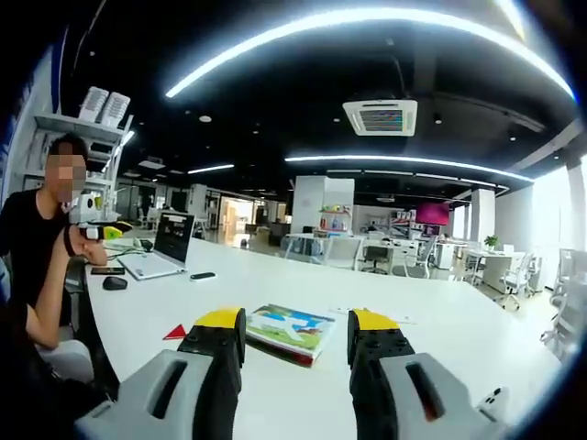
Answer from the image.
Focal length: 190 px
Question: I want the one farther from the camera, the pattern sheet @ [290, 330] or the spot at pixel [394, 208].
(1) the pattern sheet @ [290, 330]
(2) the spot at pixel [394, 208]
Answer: (2) the spot at pixel [394, 208]

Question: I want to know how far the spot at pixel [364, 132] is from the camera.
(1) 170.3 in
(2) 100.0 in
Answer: (2) 100.0 in

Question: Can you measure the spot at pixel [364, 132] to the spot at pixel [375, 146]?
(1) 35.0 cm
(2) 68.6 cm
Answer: (2) 68.6 cm

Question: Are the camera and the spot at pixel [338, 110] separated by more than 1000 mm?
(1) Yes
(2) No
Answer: (1) Yes

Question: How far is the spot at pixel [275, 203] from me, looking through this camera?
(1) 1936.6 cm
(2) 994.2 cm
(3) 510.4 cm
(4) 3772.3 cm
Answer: (3) 510.4 cm

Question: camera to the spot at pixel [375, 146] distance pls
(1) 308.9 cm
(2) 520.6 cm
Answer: (1) 308.9 cm

